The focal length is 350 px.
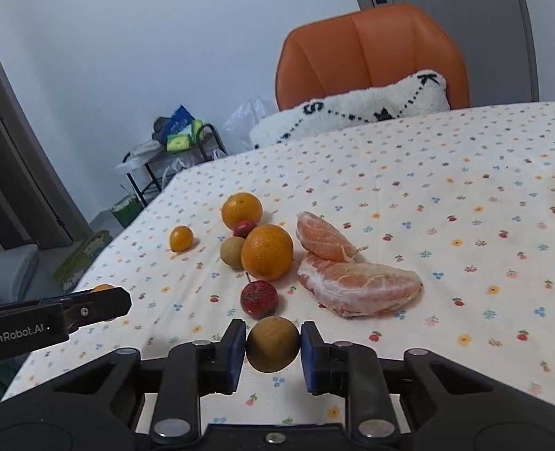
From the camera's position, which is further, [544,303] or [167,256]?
[167,256]

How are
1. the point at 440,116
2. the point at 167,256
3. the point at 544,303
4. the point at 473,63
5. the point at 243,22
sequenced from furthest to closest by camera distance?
the point at 243,22 > the point at 473,63 > the point at 440,116 > the point at 167,256 > the point at 544,303

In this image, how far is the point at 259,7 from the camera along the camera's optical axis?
156.9 cm

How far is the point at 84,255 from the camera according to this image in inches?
92.70

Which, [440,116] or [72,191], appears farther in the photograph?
[72,191]

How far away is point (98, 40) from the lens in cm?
182.1

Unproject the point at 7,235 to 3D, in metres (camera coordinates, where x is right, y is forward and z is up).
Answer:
(-2.759, 2.771, -0.052)

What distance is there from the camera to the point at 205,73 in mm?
1858

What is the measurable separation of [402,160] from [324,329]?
225 mm

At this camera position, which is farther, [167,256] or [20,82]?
[20,82]

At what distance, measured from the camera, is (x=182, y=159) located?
6.473 feet

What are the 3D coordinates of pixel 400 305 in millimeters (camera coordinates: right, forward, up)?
(76, 199, -48)

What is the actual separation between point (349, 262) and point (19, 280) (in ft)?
5.083

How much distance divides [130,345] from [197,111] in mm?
1965

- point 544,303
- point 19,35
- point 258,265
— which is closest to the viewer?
point 544,303

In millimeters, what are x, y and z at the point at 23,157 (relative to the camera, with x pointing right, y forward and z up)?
(-2039, 2225, 585)

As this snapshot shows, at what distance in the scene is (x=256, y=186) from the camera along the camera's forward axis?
41.4 centimetres

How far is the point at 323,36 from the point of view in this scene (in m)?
0.812

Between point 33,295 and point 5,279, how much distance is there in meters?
0.162

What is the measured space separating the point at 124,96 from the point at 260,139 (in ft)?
5.626

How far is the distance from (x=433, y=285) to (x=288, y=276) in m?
0.107

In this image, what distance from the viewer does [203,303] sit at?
266mm

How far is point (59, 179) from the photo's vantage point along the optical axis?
2.381 m
